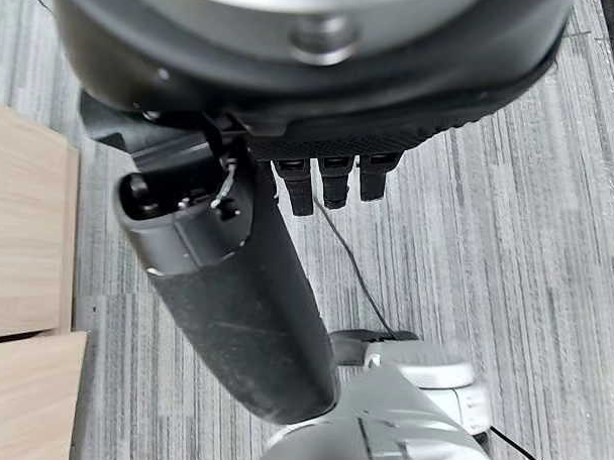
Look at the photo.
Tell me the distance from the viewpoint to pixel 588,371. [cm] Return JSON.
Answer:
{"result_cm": 54.1}
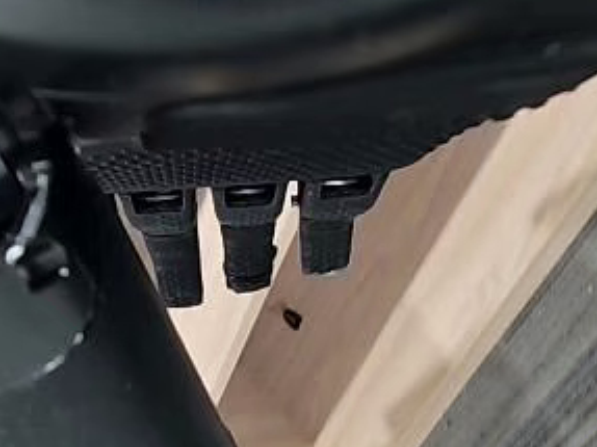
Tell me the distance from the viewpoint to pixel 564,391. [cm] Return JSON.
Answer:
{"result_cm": 75.8}
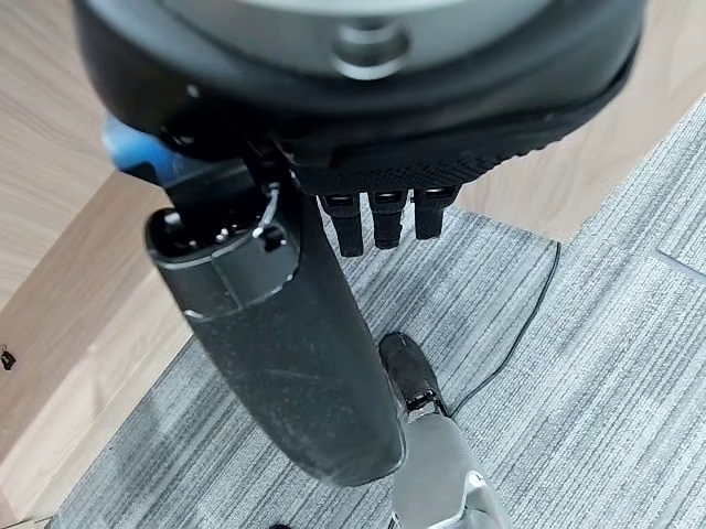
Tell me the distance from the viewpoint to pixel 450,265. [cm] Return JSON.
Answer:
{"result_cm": 57.7}
